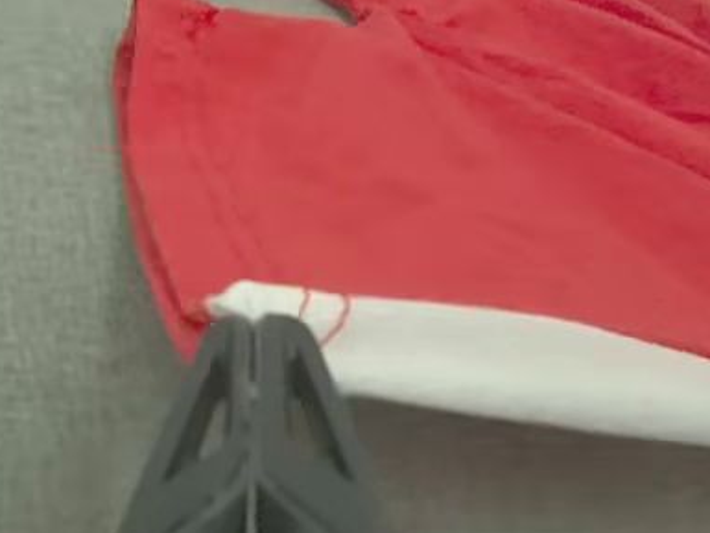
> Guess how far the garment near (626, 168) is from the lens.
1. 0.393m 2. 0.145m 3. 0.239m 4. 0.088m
3. 0.239m
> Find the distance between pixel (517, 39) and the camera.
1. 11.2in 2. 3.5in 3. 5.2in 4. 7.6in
1. 11.2in
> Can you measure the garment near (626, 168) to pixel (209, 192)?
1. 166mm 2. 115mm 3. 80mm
2. 115mm
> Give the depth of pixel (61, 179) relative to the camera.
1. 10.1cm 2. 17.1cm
2. 17.1cm
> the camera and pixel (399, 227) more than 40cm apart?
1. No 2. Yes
1. No
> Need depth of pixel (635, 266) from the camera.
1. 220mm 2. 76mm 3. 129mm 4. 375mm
1. 220mm
